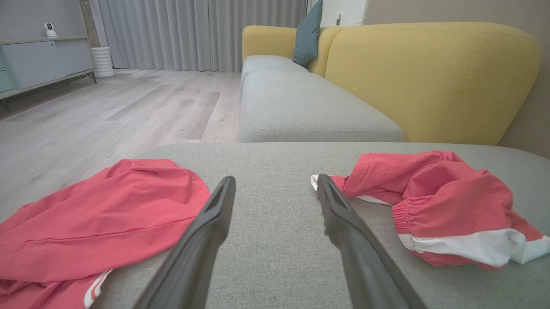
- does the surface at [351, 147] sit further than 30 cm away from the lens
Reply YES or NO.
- YES.
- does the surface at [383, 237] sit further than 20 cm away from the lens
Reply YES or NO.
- YES.
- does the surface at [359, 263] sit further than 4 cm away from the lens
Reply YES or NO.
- YES.
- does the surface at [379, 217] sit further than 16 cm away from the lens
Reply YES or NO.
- YES.
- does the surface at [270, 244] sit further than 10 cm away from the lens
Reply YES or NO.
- YES.
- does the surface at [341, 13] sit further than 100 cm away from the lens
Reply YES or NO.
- YES.
